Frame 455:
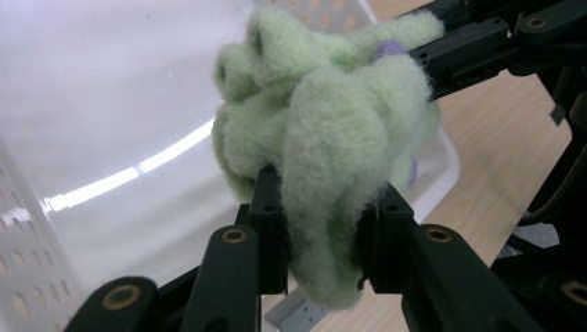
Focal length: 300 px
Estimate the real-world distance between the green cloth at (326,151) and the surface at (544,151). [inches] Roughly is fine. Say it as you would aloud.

Nineteen inches

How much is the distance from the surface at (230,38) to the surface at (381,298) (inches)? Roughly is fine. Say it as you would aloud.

Nine inches

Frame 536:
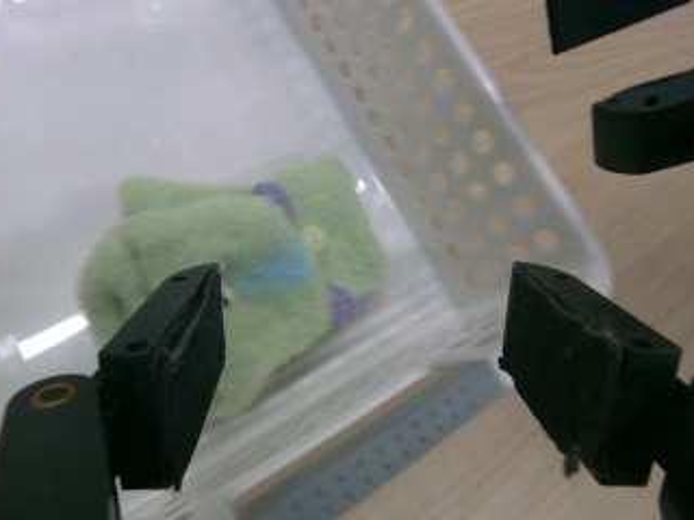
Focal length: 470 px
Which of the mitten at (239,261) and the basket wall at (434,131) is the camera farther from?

The basket wall

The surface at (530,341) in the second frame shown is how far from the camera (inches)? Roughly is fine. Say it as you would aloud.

Four inches

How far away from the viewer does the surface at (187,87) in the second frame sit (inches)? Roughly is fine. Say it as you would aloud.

Nine inches

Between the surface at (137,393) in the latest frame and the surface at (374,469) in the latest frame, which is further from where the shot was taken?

The surface at (374,469) in the latest frame

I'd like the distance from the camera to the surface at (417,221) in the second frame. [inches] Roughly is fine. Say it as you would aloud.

Nine inches

